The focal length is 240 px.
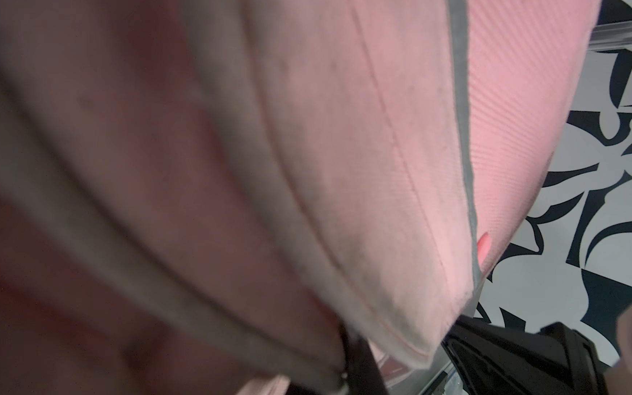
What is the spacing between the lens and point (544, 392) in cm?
13.8

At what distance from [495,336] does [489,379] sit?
28mm

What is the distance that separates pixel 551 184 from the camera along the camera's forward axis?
0.552 m

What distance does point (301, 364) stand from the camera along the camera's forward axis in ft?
0.237

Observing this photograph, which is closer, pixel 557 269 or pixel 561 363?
pixel 561 363

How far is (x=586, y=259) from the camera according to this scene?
50.3 centimetres

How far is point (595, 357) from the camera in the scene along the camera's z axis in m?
0.152

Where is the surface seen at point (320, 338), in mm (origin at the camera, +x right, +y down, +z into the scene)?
(2, 41, 76)

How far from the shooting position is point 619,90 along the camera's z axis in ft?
1.551

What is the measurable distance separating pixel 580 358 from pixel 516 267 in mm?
570

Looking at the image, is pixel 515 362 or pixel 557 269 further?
pixel 557 269

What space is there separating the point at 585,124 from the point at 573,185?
0.131 metres

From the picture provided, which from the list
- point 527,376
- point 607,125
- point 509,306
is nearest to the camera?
point 527,376

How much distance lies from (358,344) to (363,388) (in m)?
0.015

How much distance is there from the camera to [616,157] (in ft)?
1.555

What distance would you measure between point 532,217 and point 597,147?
0.190m

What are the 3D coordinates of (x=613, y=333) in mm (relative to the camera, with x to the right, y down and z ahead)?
(620, 265, 467)

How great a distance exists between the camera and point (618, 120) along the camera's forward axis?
0.473 metres

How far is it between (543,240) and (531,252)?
0.125 ft

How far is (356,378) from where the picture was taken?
0.209ft

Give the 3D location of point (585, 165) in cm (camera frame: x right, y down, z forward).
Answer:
(61.3, -6.9, 51.0)

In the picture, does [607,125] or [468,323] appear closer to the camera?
[468,323]

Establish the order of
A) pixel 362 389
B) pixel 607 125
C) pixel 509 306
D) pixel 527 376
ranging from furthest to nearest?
pixel 509 306, pixel 607 125, pixel 527 376, pixel 362 389
